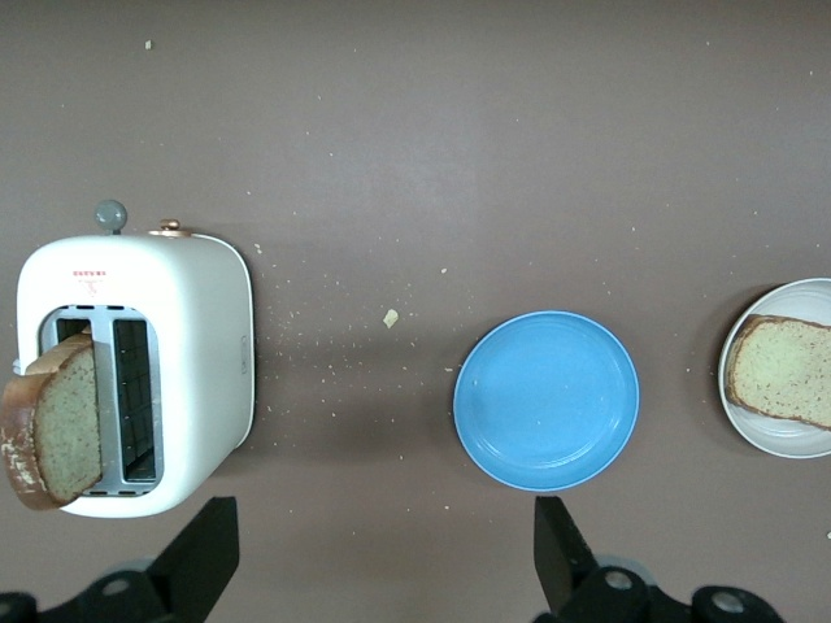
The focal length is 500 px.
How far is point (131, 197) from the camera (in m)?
0.511
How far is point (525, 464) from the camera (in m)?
0.556
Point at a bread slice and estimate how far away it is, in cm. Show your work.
Position in the image: (49, 438)
Opposite edges: (43, 354), (54, 507)
Size in the image = √((54 - 43)² + (507 - 354)²) = 153 px
Actual size ≈ 10.2 cm
Distance = focal length · actual size / size in the image = 500 · 10.2 / 153 = 33.3 cm
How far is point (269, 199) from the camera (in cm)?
51.5
